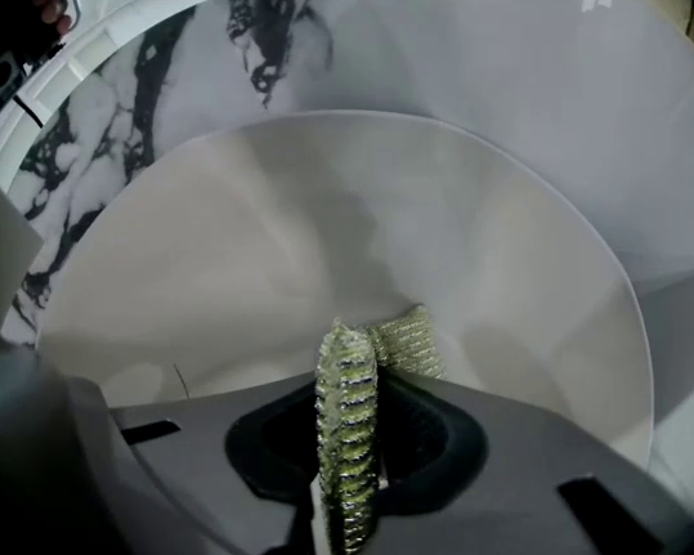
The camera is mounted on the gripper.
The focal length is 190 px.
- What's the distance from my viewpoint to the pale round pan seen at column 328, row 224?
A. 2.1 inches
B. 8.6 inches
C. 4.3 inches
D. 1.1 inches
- C
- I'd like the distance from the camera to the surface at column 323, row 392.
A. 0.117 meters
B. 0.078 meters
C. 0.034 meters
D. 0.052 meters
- B
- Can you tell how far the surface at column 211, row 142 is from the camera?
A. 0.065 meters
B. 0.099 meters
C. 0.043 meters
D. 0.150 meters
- B
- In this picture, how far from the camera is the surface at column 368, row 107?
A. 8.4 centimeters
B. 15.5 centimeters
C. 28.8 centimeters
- A
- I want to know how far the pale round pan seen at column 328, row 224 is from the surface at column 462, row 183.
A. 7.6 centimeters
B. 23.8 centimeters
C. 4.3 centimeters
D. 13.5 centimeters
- A
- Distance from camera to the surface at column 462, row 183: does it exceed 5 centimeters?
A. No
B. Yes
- B
